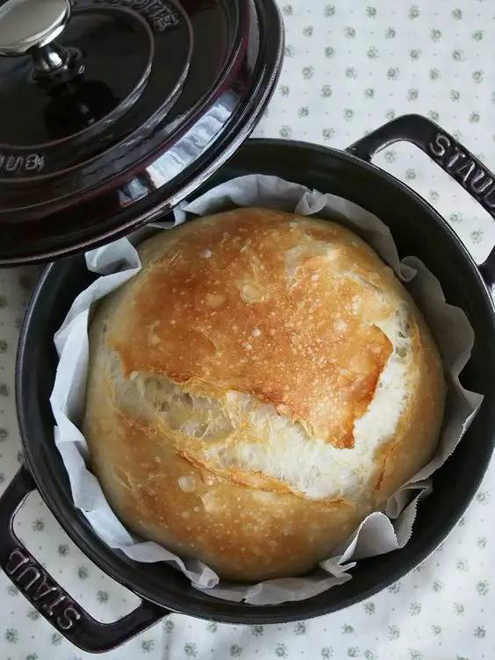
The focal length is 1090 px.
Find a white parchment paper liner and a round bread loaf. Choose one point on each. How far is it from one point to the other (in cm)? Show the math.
White parchment paper liner: at (376, 522), depth ≈ 45.5 cm
Round bread loaf: at (260, 390), depth ≈ 45.1 cm
Gap across the image ≈ 7.4 cm
Depth gap = 45.5 - 45.1 = 0.4 cm
Straight-line distance = √(gap across the image² + depth gap²) = √(7.4² + 0.4²) = 7.4 cm
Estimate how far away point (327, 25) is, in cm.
56.3
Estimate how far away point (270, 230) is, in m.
0.485
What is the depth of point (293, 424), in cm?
45.3
